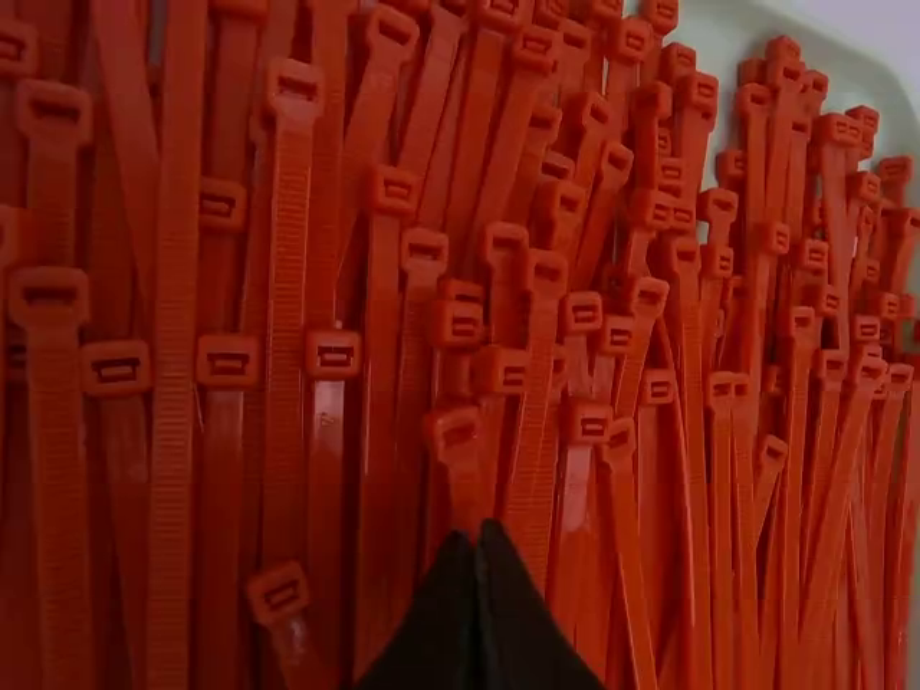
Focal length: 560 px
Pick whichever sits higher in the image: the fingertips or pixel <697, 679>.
The fingertips
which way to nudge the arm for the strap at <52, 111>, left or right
Left
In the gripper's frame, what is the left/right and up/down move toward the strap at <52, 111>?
Left: 6.2 centimeters and up: 6.8 centimeters
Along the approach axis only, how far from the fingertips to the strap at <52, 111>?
Roughly 1.9 centimeters
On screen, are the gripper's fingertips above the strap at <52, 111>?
No
